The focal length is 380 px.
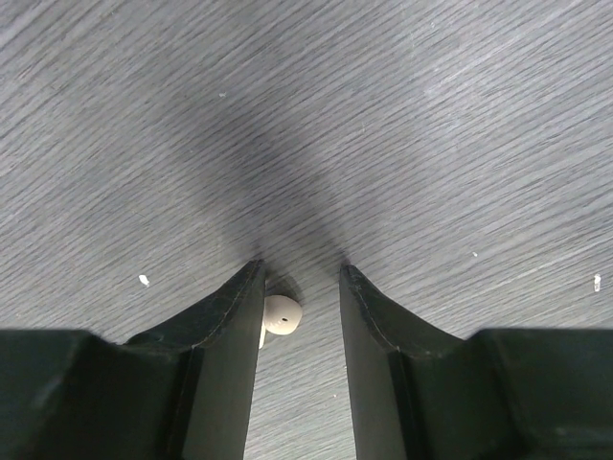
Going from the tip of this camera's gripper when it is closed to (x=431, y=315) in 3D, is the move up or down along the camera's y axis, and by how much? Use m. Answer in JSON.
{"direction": "down", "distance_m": 0.019}

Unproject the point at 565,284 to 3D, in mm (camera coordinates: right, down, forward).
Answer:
(106, 23, 153)

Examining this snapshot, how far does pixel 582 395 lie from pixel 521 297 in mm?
143

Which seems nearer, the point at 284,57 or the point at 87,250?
the point at 284,57

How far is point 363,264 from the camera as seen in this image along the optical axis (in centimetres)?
15.0

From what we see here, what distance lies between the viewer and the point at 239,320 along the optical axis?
0.098 m

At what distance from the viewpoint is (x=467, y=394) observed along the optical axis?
0.040m

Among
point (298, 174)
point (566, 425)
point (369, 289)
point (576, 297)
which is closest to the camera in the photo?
point (566, 425)

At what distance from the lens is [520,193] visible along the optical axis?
0.452 feet

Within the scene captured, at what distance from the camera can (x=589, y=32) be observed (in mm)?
116

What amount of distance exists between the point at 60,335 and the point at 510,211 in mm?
147

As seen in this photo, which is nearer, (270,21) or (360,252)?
(270,21)

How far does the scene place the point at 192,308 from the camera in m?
0.097

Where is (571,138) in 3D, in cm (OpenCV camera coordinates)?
(9.2, -3.2, 13.0)

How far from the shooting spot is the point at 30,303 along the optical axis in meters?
0.159

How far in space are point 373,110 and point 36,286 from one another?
153 millimetres

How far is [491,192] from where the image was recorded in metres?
0.138

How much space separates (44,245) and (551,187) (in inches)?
7.72

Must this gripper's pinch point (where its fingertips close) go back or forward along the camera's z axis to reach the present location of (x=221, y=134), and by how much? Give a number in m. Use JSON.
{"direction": "back", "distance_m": 0.019}

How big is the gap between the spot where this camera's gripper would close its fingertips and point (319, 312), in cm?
2.2

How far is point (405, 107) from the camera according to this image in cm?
12.6

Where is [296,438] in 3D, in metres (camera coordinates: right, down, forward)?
(-0.006, 0.108, 0.192)

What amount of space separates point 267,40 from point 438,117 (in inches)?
2.43

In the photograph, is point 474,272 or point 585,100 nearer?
point 585,100

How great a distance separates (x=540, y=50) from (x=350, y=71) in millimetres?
61

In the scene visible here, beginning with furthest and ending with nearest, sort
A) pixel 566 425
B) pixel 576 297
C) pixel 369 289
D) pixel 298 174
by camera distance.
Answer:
1. pixel 576 297
2. pixel 298 174
3. pixel 369 289
4. pixel 566 425

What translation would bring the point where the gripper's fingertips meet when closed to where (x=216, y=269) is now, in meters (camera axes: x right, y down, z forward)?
(-0.034, -0.002, 0.003)
